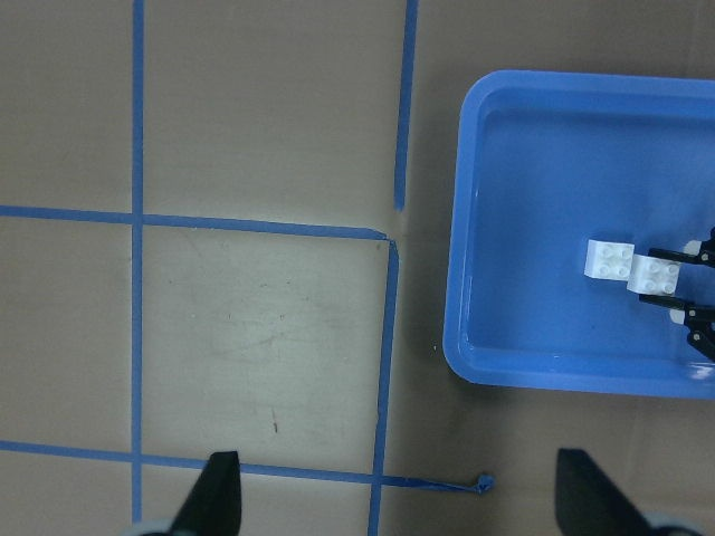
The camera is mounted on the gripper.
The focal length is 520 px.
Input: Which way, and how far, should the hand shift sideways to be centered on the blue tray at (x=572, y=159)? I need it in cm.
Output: Maybe 17.1 centimetres to the right.
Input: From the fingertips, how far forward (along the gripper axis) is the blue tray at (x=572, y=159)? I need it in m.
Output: Roughly 0.311 metres ahead of the tips.
